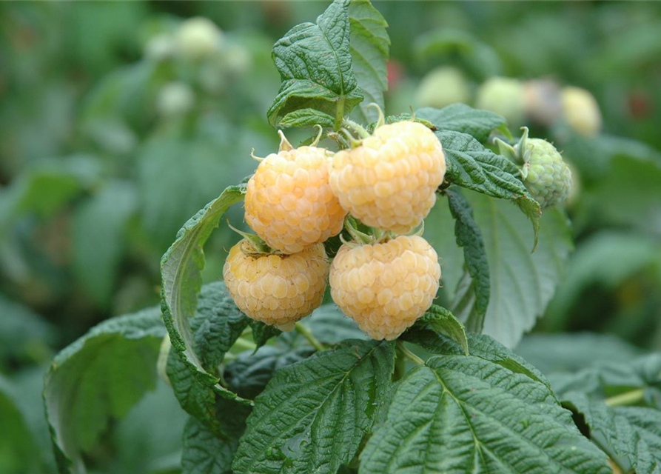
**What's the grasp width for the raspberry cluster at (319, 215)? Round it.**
4cm.

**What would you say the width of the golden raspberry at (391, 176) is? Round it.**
2cm.

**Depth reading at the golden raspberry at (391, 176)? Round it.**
23cm.

